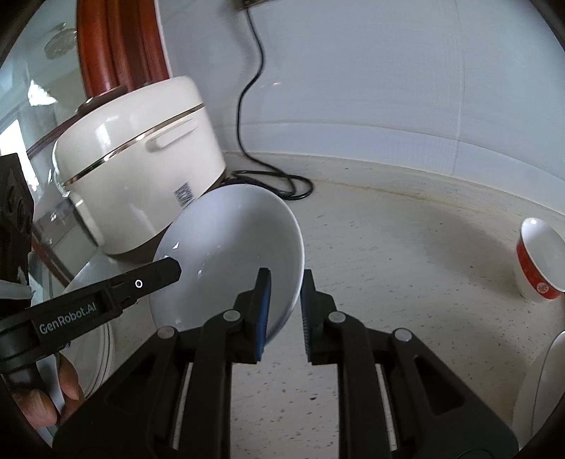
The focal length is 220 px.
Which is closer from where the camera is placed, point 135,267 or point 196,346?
point 196,346

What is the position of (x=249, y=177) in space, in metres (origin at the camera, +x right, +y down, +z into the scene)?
(-0.058, -0.074, 0.351)

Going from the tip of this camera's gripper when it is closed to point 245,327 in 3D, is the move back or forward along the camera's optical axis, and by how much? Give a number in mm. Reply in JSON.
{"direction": "back", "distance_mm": 56}

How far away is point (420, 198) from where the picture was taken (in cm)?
26.5

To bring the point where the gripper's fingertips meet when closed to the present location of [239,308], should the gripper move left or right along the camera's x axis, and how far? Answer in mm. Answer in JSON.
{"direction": "left", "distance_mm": 20}

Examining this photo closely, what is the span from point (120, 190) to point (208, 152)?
0.138 metres

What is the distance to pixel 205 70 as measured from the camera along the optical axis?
0.310 metres

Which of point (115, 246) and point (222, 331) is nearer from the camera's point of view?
point (222, 331)

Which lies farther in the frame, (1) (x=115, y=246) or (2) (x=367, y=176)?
(2) (x=367, y=176)

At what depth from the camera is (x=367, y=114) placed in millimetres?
246

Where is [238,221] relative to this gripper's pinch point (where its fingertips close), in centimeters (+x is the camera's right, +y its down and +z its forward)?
(-3.2, -3.7, 1.5)

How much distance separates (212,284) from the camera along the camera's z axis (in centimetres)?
14.0

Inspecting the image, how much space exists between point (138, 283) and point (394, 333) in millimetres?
137

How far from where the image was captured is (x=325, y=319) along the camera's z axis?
0.077m

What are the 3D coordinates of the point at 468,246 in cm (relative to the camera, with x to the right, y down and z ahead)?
(21.4, 2.8, 18.6)

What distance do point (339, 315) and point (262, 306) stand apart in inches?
1.22

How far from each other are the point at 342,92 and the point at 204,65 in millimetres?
259

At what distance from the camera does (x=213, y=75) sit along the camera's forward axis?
0.311 m

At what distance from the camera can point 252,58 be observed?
262mm

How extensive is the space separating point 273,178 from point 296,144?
0.068 meters

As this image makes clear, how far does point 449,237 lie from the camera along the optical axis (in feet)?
0.666

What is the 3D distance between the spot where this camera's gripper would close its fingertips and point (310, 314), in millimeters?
49

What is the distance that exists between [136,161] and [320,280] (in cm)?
22.8

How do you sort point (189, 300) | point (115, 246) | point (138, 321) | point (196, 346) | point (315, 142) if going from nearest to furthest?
point (196, 346) → point (189, 300) → point (138, 321) → point (115, 246) → point (315, 142)

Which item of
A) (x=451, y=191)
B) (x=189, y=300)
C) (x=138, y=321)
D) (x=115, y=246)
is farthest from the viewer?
(x=451, y=191)

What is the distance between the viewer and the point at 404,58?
17.1cm

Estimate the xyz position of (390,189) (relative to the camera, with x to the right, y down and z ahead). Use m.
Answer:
(0.151, -0.048, 0.285)
